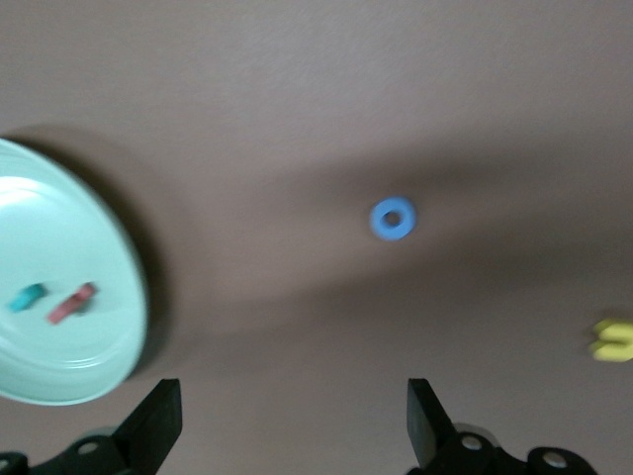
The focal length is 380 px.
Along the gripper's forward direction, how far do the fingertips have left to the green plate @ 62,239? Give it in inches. 4.0
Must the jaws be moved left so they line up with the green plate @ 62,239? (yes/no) yes
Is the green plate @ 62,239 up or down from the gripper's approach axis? up
